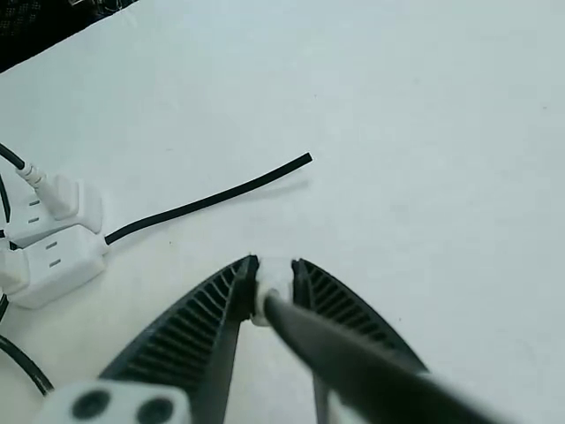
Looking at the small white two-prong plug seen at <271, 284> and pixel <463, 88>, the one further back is pixel <463, 88>.
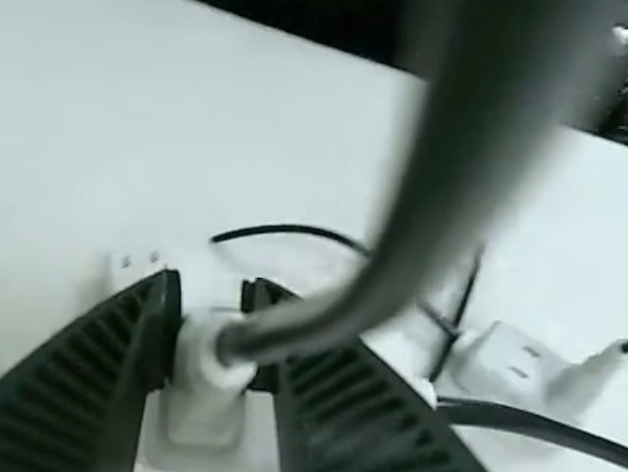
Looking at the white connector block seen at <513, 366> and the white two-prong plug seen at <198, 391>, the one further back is the white connector block.
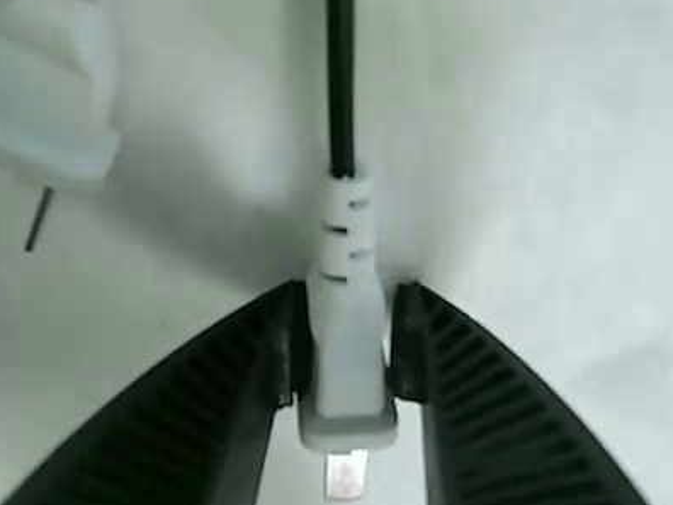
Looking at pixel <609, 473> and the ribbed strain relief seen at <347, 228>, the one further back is the ribbed strain relief seen at <347, 228>.
